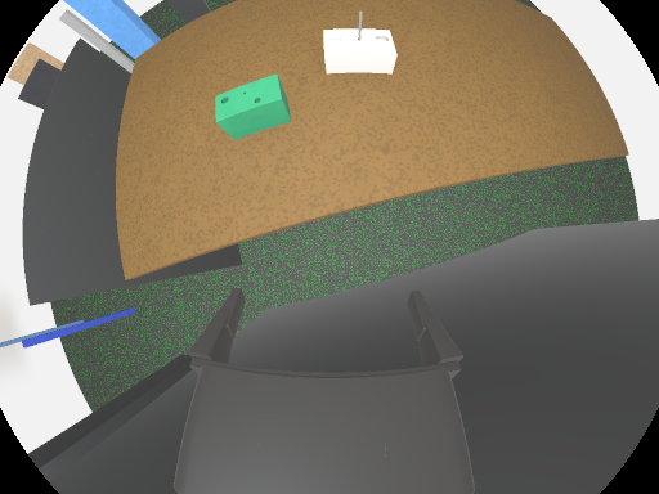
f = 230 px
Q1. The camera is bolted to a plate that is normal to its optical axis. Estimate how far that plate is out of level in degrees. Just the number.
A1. 3

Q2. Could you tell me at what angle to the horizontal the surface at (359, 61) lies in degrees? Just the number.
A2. 90

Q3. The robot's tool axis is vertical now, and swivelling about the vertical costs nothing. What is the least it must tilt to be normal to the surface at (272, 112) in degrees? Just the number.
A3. 90

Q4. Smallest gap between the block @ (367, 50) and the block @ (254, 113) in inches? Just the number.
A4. 4

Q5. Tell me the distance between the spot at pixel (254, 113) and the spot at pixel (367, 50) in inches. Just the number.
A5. 9

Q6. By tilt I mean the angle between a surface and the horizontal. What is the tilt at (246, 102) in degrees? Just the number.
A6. 1

